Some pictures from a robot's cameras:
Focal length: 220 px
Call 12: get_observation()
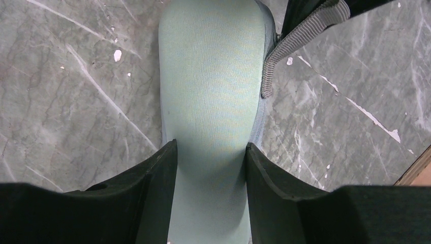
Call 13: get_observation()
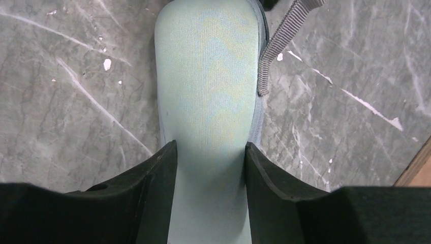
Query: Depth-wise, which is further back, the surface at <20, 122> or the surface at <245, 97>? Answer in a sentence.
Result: Between the surface at <20, 122> and the surface at <245, 97>, the more distant from the lens is the surface at <20, 122>.
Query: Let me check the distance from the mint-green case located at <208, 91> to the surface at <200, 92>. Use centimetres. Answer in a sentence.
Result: The distance from the mint-green case located at <208, 91> to the surface at <200, 92> is 0.5 cm.
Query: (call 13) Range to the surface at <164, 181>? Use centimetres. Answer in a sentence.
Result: From where the picture was taken, the surface at <164, 181> is about 10.8 cm away.
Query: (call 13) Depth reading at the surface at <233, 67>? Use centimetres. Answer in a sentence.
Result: The camera is separated from the surface at <233, 67> by 12.6 cm.
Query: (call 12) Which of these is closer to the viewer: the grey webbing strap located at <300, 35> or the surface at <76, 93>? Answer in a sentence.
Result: Of the grey webbing strap located at <300, 35> and the surface at <76, 93>, nearest the camera position is the grey webbing strap located at <300, 35>.
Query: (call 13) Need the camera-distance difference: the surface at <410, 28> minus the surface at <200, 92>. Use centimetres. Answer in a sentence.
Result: The depth gap between the surface at <200, 92> and the farther surface at <410, 28> is 10.2 cm.
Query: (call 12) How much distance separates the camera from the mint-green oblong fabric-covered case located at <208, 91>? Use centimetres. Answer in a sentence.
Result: The mint-green oblong fabric-covered case located at <208, 91> lies at roughly 12.7 cm from the camera.
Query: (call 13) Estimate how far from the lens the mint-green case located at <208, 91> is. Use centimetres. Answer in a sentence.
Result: Seen from the camera, the mint-green case located at <208, 91> lies at a depth of 12.7 cm.
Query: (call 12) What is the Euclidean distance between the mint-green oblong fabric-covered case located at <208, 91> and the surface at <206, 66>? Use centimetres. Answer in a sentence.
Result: In the real scene, the mint-green oblong fabric-covered case located at <208, 91> and the surface at <206, 66> are separated by 1.4 cm, point to point.
